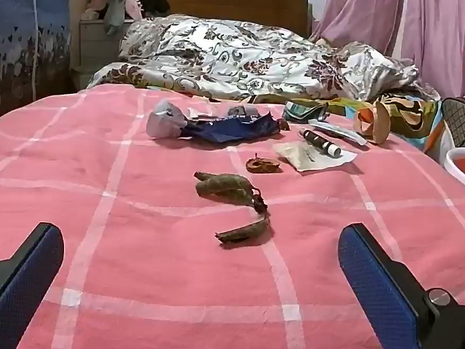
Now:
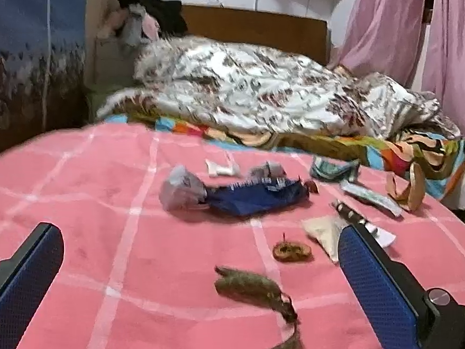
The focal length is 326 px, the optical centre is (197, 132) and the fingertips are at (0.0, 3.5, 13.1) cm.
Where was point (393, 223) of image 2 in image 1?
[359, 151]
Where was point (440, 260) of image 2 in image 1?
[405, 180]
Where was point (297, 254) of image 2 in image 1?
[267, 166]
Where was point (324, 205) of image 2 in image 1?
[293, 136]
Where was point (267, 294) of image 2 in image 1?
[239, 190]
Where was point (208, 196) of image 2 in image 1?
[189, 126]
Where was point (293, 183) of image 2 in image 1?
[264, 117]
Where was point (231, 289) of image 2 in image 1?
[209, 190]
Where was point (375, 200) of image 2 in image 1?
[341, 132]
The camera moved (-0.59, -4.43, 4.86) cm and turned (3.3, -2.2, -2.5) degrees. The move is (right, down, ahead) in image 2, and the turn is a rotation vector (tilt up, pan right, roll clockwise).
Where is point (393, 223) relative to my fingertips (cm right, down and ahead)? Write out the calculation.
Match in image 1: (359, 151)
Lens distortion: too large to triangulate
Estimated depth ≈ 28.0 cm
Right of the camera ≈ 20.1 cm
Down from the camera ≈ 9.3 cm
Offset = (right, down, depth) - fingertips = (20.1, 9.3, 28.0) - (0.0, 3.5, 13.1) = (20.1, 5.8, 14.9) cm
Between the fingers? no
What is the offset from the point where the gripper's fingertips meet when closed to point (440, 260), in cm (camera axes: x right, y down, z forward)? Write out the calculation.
Match in image 1: (405, 180)
Lens distortion: too large to triangulate
Estimated depth ≈ 22.3 cm
Right of the camera ≈ 22.7 cm
Down from the camera ≈ 11.9 cm
Offset = (right, down, depth) - fingertips = (22.7, 11.9, 22.3) - (0.0, 3.5, 13.1) = (22.7, 8.4, 9.2) cm
Between the fingers? no
